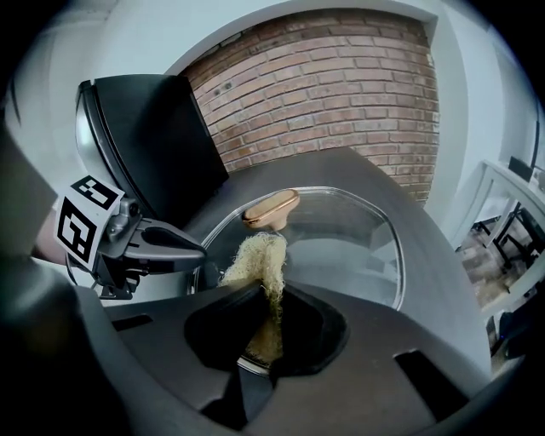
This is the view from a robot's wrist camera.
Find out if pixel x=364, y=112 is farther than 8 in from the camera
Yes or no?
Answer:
Yes
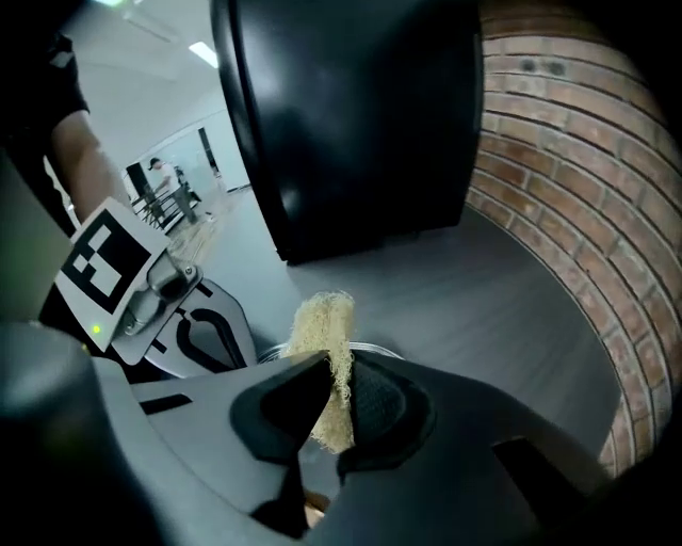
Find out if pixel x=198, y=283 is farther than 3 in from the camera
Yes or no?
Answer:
Yes
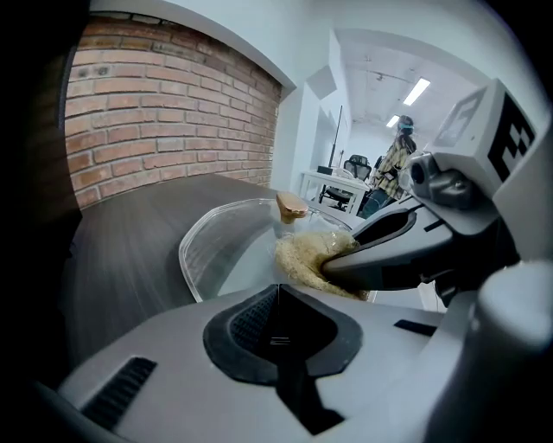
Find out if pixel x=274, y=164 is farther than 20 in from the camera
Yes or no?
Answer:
Yes
